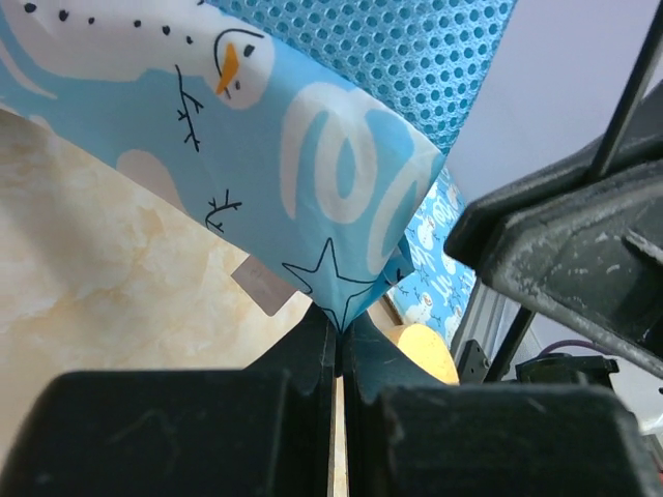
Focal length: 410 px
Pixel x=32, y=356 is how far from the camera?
Roughly 188mm from the viewpoint.
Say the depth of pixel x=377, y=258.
96mm from the camera.
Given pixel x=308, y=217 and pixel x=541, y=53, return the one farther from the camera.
pixel x=541, y=53
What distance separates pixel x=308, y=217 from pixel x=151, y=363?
My estimate is 180mm.
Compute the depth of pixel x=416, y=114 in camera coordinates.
Depth: 90mm.
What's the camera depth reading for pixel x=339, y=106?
Pixel x=339, y=106 sits about 85mm away.
